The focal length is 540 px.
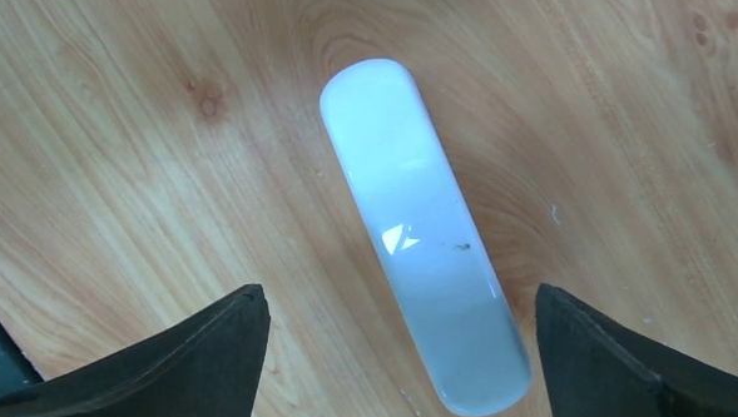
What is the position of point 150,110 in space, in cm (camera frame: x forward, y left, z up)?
(19.3, 7.5, 3.4)

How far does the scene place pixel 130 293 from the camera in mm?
203

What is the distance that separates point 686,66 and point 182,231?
0.183 m

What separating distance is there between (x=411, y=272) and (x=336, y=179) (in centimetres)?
6.0

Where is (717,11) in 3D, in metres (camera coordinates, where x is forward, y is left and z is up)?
(0.171, -0.114, 0.065)

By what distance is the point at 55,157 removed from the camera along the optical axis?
0.650ft

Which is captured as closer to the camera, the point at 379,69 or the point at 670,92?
the point at 379,69

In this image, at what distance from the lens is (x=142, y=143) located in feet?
0.639

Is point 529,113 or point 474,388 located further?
point 529,113

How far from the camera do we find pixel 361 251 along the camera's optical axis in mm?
193

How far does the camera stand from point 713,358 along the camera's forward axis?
187 mm

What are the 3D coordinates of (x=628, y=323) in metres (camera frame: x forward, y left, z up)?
(0.188, -0.095, -0.042)

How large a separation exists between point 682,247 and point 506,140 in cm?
7.3

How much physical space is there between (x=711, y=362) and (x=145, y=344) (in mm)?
191

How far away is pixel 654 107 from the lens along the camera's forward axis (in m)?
0.177

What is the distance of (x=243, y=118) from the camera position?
19.0cm

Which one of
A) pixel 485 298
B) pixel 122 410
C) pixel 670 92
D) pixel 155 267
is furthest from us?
pixel 155 267

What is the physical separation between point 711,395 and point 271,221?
0.152 metres

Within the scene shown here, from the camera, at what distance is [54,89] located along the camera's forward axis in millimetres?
195

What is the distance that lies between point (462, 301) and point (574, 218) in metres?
0.068

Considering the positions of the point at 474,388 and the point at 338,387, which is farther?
the point at 338,387

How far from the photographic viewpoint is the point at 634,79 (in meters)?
0.177

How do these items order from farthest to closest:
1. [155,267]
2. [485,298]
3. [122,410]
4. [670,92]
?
[155,267], [670,92], [485,298], [122,410]
